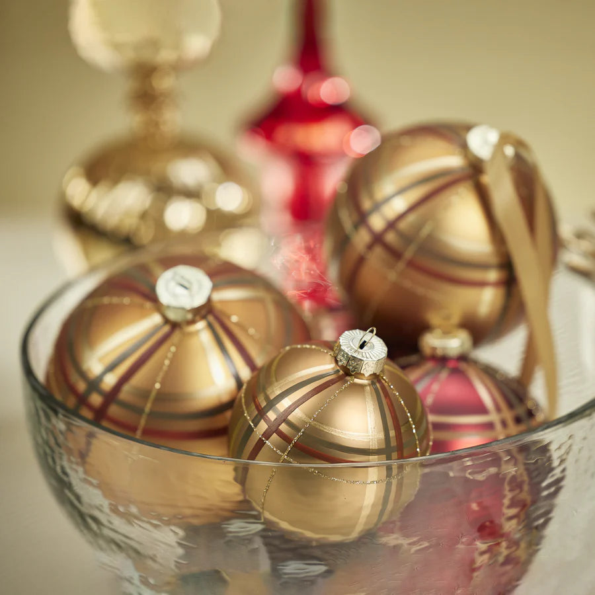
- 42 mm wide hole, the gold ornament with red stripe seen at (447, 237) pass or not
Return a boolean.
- False
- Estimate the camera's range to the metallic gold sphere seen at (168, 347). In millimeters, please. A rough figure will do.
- 450 mm.
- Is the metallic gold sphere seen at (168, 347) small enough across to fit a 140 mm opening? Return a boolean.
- True
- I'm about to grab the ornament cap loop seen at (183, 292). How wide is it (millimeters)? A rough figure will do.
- 22 mm.
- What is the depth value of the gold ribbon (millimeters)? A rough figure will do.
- 487 mm.
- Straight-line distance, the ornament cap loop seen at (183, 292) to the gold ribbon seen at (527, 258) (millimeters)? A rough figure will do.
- 139 mm.
